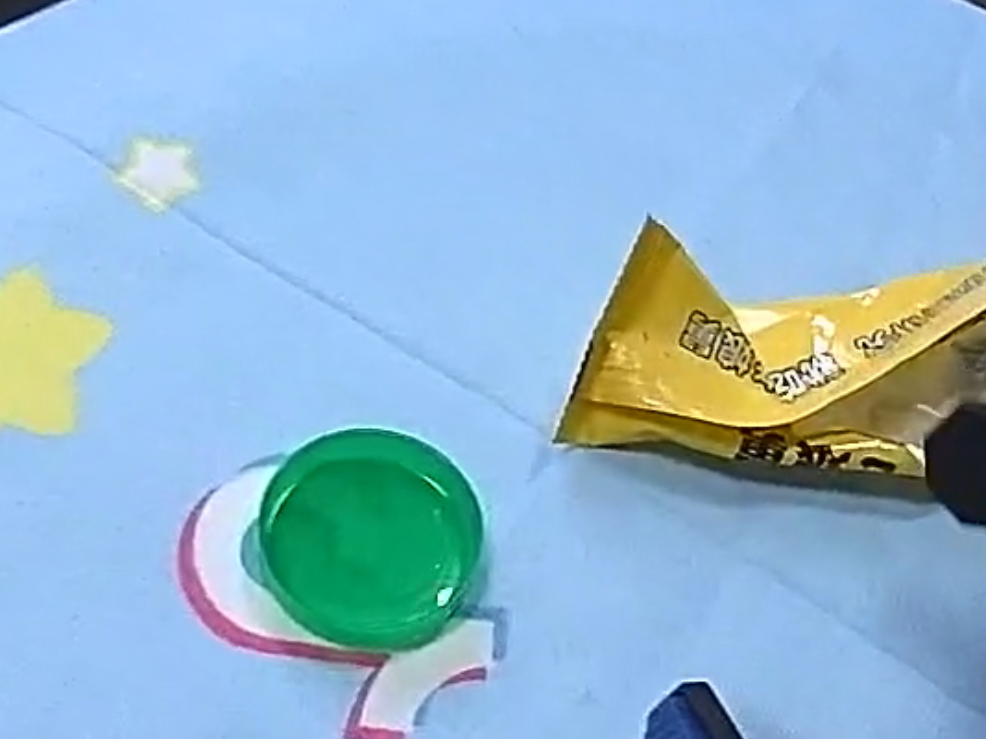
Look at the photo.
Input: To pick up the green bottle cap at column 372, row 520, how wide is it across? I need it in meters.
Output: About 0.038m
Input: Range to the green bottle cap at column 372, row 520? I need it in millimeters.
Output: About 190mm
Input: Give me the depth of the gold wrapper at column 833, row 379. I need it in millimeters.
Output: About 195mm
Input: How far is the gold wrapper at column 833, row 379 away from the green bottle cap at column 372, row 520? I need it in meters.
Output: About 0.090m
